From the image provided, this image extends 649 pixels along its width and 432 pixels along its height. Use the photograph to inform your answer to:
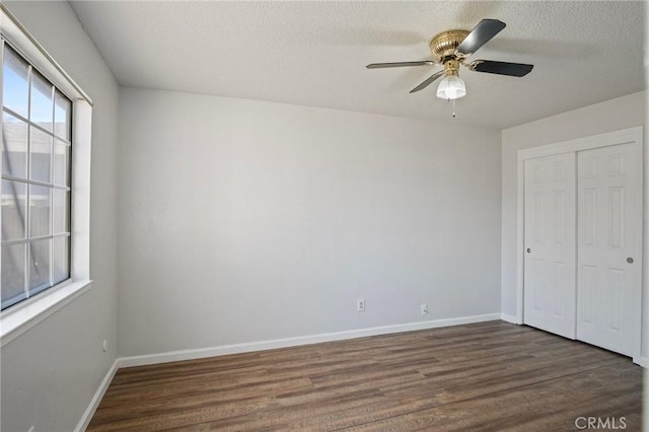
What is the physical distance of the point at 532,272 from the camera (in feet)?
13.0

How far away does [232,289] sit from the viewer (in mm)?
3139

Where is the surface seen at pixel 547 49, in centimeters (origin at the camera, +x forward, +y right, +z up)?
(222, 155, 116)

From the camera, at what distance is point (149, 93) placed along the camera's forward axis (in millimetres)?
2922

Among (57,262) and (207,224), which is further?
(207,224)

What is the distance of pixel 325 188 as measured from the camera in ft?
11.4

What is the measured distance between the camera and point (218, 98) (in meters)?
3.11

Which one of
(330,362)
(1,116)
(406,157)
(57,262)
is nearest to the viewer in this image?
(1,116)

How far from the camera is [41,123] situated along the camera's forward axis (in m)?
1.68

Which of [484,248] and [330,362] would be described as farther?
[484,248]

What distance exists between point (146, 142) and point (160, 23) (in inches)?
48.8

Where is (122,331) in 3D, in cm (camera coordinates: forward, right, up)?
(284, -181, -103)

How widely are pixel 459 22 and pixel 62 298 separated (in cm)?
269

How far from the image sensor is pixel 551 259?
376cm

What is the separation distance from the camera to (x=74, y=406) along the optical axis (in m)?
1.84

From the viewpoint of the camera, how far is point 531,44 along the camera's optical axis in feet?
7.06

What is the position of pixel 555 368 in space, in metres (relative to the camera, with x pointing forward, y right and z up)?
(2.86, 2.08, -1.37)

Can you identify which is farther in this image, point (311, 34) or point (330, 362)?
point (330, 362)

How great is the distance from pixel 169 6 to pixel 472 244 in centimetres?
395

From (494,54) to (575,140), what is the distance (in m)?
1.95

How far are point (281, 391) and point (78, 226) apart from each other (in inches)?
72.9

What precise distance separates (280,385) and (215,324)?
94cm

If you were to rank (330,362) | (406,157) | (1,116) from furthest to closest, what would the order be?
1. (406,157)
2. (330,362)
3. (1,116)
